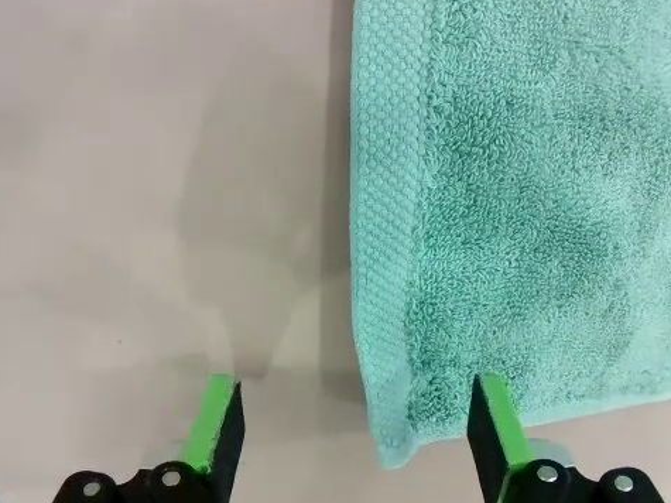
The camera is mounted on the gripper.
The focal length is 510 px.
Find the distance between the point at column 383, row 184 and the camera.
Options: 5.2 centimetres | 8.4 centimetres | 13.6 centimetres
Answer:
13.6 centimetres
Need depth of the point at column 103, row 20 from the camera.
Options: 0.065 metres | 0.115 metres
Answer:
0.115 metres
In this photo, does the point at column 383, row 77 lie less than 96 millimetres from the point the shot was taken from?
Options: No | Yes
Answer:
No
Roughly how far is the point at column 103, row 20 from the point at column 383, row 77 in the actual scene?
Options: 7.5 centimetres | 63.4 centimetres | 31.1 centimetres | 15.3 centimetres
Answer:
7.5 centimetres
